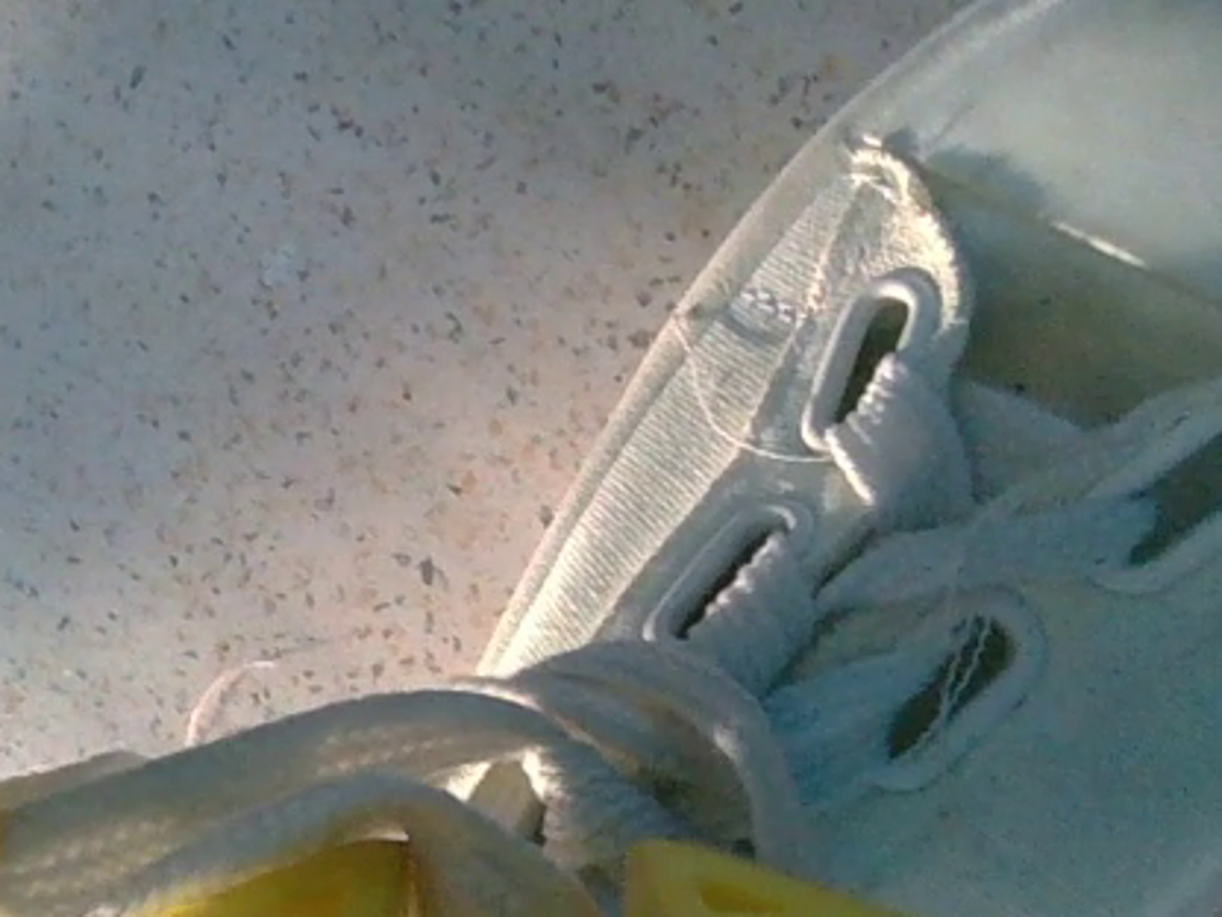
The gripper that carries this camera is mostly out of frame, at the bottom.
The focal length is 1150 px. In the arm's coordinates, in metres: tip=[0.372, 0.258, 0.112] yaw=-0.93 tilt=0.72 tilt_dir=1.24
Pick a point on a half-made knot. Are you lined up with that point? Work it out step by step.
Half-made knot: pixel (644, 724)
Spot straight below the gripper: (517, 897)
Gap right in the image ≈ 0.005 m
Gap up in the image ≈ 0.013 m
Image right, in the arm's axes = (cos(yaw), sin(yaw)) = (cos(-0.93), sin(-0.93)) = (0.598, -0.802)
Image up, in the arm's axes = (-sin(yaw), cos(yaw)) = (0.802, 0.598)
Move = gap right × image right + gap up × image up = 0.005 × (0.598, -0.802) + 0.013 × (0.802, 0.598) = (0.013, 0.004) m
New position = tip + move = (0.372, 0.258) + (0.013, 0.004) = (0.385, 0.262) m
Length of the move = √(0.013² + 0.004²) = 0.014 m
Lined up (within 0.02 m)? 0.014 < 0.02, so yes
